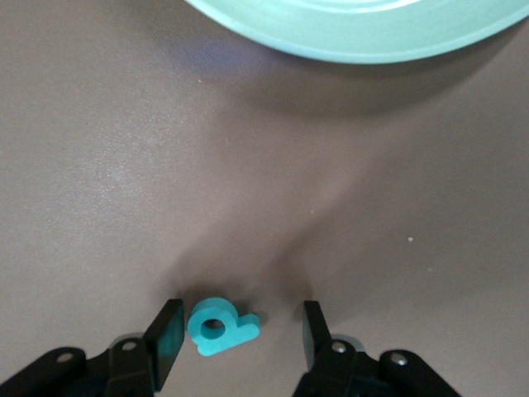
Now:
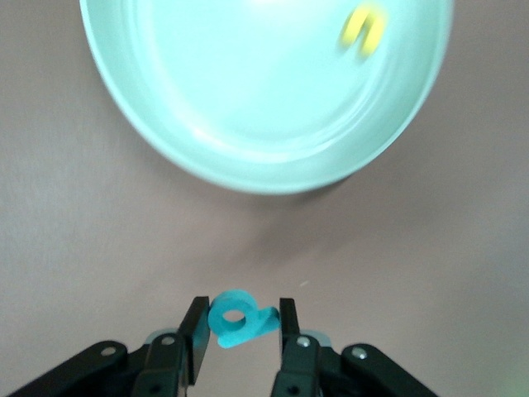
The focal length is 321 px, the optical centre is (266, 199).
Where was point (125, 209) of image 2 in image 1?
[140, 126]
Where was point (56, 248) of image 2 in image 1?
[53, 186]
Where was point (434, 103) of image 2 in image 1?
out of view
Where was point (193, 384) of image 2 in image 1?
on the gripper
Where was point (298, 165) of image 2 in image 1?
[407, 31]
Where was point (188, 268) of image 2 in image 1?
[234, 214]
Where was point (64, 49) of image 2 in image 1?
out of view
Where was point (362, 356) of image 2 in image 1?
on the gripper
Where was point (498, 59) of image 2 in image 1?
out of view
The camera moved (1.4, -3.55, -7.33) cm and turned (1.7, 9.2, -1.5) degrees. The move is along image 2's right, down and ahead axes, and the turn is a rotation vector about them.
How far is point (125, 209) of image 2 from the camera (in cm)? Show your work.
In image 1: (140, 126)
Lens distortion: small
With the camera's turn undone = (140, 126) rotated by (-1.7, -9.2, 1.5) degrees = (79, 126)
Parallax in y = 126 - 209 = -83 px
Pixels from centre = 126 - 199 = -73 px
Depth = (focal length * move down - pixels from centre * move ahead) / parallax = (321 * (-3.55) - (-73) * (-7.33)) / (-83) = (-1139.55 - 535.09) / (-83) = -1674.64 / (-83) = 20.2 cm
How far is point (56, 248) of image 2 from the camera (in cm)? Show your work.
In image 1: (53, 186)
Lens distortion: small
With the camera's turn undone = (53, 186) rotated by (-1.7, -9.2, 1.5) degrees = (-30, 187)
Parallax in x = -30 - 56 = -86 px
Pixels from centre = -30 - 266 = -296 px
Depth = (focal length * move right - pixels from centre * move ahead) / parallax = (321 * 1.4 - (-296) * (-7.33)) / (-86) = (449.4 - 2169.68) / (-86) = -1720.28 / (-86) = 20.0 cm
